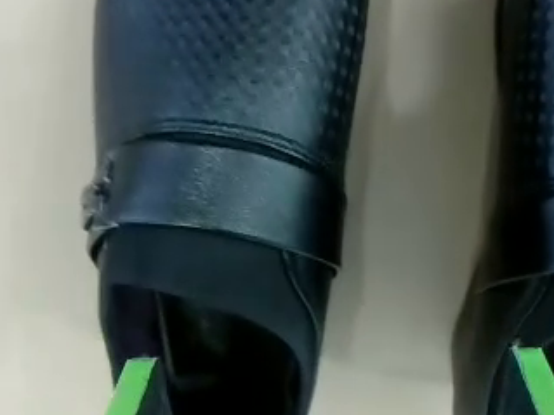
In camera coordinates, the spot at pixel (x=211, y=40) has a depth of 16.0 centimetres.
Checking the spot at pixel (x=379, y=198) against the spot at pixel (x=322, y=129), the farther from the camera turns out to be the spot at pixel (x=379, y=198).
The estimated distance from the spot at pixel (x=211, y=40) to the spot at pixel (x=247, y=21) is 1.1 centimetres.
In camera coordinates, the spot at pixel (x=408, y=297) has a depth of 26.6 centimetres.
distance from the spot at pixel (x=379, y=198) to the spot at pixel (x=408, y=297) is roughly 5.0 centimetres
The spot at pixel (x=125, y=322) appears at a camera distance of 16.3 centimetres.
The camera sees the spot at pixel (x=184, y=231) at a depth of 14.9 centimetres.
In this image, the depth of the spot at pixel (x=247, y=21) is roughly 15.9 centimetres.
